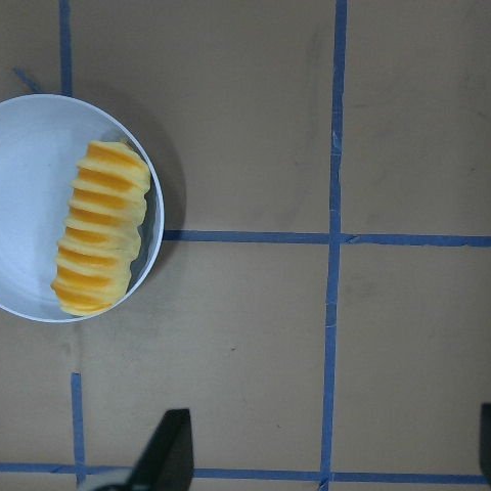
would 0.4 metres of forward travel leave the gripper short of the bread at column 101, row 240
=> Nope
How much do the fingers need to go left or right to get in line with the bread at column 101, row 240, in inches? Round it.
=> Left by 7 inches
